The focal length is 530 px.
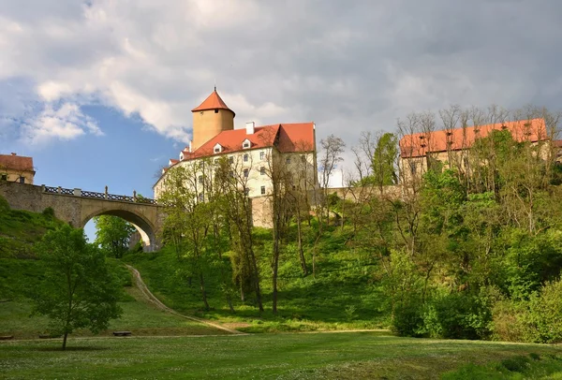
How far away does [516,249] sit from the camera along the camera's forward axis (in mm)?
38625

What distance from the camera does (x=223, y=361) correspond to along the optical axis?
18.8 metres

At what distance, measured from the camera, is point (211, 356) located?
67.8ft

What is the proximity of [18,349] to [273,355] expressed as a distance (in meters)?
11.3

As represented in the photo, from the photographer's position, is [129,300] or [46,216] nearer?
[129,300]

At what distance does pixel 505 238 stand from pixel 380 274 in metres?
11.9

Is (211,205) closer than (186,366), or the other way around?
(186,366)

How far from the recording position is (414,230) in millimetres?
53781

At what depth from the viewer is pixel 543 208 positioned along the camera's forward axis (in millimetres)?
50438

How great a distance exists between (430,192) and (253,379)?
49.5 meters

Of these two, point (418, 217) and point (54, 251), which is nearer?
point (54, 251)

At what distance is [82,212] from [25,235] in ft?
39.2

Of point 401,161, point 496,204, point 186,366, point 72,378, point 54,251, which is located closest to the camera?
point 72,378

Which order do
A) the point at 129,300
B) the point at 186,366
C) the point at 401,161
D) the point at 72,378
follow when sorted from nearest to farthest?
the point at 72,378 < the point at 186,366 < the point at 129,300 < the point at 401,161

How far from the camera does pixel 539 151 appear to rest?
218 feet

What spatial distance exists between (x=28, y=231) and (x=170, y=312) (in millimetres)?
20282

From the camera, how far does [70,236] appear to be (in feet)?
83.5

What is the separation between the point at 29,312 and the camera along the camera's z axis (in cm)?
3616

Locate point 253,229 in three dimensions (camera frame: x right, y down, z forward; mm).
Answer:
(-3738, 5385, 71188)

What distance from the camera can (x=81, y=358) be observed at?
19516 mm

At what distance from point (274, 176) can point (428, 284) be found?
15.9 m

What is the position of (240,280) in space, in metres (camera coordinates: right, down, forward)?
(-3.84, 8.53, 49.66)

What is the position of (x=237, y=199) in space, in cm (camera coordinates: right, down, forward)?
(-401, 90, 4841)
